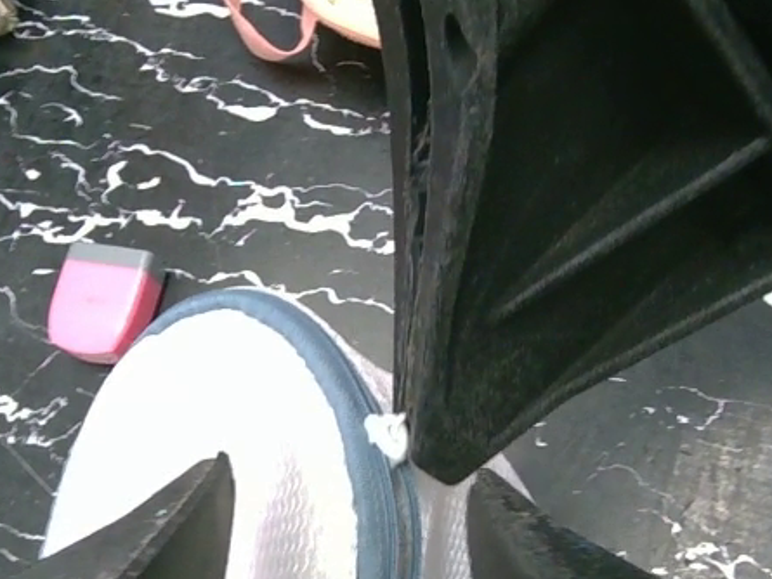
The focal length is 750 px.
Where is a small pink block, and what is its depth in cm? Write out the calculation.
Location: (103, 300)
Edges: (90, 361), (119, 246)
Size in the image = √((119 - 90)² + (361 - 246)²) = 119 px
Physical size ≈ 5.4 cm
Depth = focal length · physical size / size in the image = 750 · 5.4 / 119 = 34.0 cm
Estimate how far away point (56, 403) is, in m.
0.351
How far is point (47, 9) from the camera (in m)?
0.425
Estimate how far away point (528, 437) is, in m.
0.312
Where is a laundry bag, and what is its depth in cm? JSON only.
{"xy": [226, 420], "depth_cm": 17.5}
